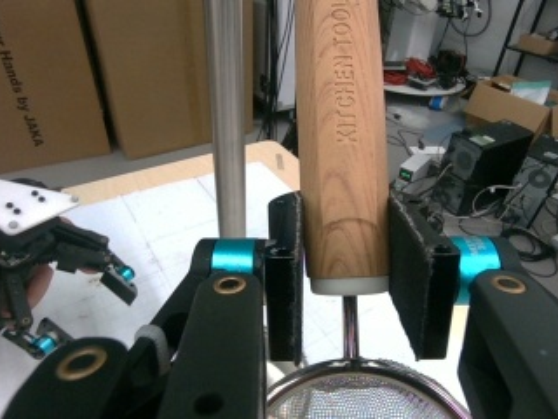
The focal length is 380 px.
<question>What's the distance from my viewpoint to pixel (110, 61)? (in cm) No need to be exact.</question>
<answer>171 cm</answer>
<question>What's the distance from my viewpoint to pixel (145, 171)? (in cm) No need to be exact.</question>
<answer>75 cm</answer>
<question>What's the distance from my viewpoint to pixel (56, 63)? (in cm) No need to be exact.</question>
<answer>169 cm</answer>
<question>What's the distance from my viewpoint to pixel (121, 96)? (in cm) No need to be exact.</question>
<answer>181 cm</answer>
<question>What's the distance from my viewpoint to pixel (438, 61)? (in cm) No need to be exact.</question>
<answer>312 cm</answer>
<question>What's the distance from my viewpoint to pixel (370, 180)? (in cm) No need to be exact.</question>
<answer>8 cm</answer>
